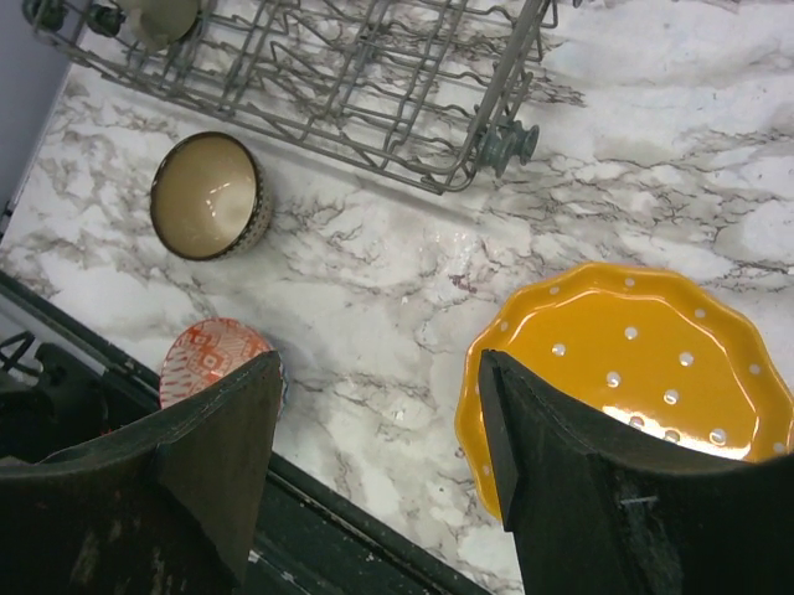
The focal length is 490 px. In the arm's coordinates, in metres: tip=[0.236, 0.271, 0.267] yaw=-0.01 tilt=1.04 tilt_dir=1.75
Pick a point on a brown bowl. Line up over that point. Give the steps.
Brown bowl: pixel (211, 195)
Where the gripper would land: (478, 367)
Offset right in the image ≈ -0.254 m
Offset up in the image ≈ 0.164 m
Image right, in the arm's axes = (cos(yaw), sin(yaw)) = (cos(-0.01), sin(-0.01)) = (1.000, -0.010)
Image up, in the arm's axes = (-sin(yaw), cos(yaw)) = (0.010, 1.000)
Move = offset right · image right + offset up · image up = -0.254 · (1.000, -0.010) + 0.164 · (0.010, 1.000) = (-0.252, 0.167) m
New position = tip + move = (0.236, 0.271) + (-0.252, 0.167) = (-0.016, 0.438) m
Distance to move = √((-0.252)² + 0.167²) = 0.302 m
Already lined up (within 0.02 m)? 0.302 ≥ 0.02, so no
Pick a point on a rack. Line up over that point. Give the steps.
Rack: pixel (406, 89)
Where the gripper would land: (478, 367)
Offset right in the image ≈ -0.062 m
Offset up in the image ≈ 0.242 m
Image right, in the arm's axes = (cos(yaw), sin(yaw)) = (cos(-0.01), sin(-0.01)) = (1.000, -0.010)
Image up, in the arm's axes = (-sin(yaw), cos(yaw)) = (0.010, 1.000)
Move = offset right · image right + offset up · image up = -0.062 · (1.000, -0.010) + 0.242 · (0.010, 1.000) = (-0.060, 0.243) m
New position = tip + move = (0.236, 0.271) + (-0.060, 0.243) = (0.176, 0.514) m
Distance to move = √((-0.060)² + 0.243²) = 0.250 m
Already lined up (within 0.02 m)? 0.250 ≥ 0.02, so no
